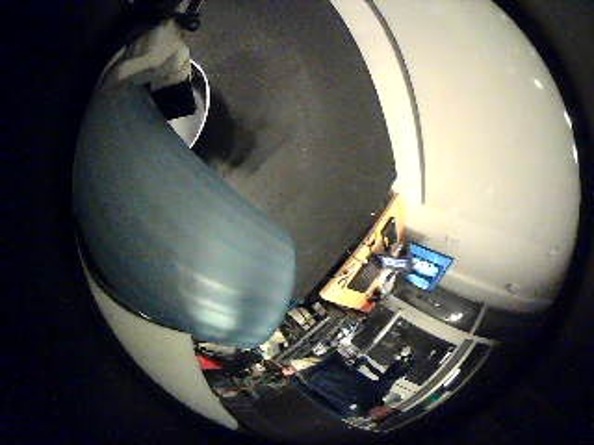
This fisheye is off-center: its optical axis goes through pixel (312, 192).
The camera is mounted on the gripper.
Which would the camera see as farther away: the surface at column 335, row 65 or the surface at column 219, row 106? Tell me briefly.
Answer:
Probably the surface at column 335, row 65.
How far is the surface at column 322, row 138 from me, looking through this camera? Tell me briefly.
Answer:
Estimated at 16.0 in.
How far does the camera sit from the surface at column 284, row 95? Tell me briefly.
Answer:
Roughly 12.4 in.
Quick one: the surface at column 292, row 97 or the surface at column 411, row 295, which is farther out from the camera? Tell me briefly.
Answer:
It's the surface at column 411, row 295.
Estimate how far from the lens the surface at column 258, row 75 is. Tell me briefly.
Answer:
Somewhere near 10.4 in.
